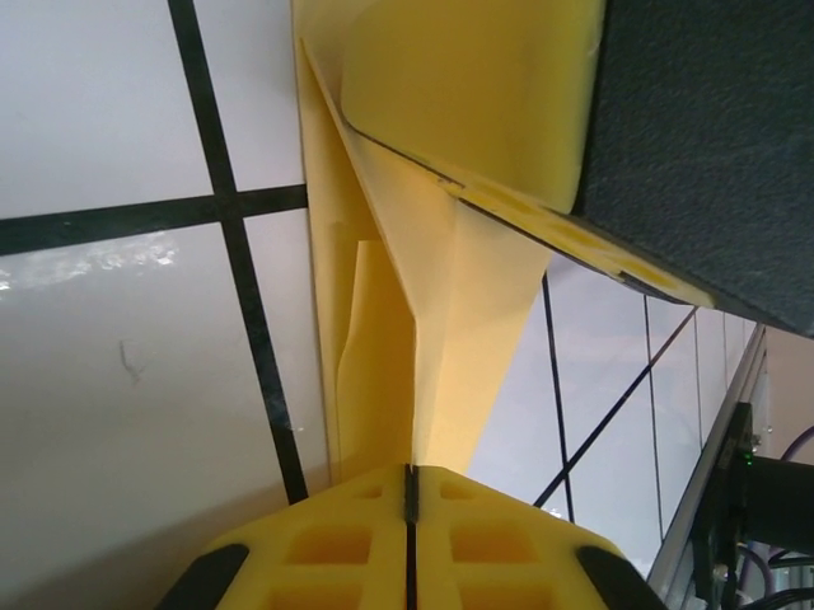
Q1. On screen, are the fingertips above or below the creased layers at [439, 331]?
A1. Below.

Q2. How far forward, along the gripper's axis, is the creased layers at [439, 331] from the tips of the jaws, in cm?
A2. 3.1 cm.

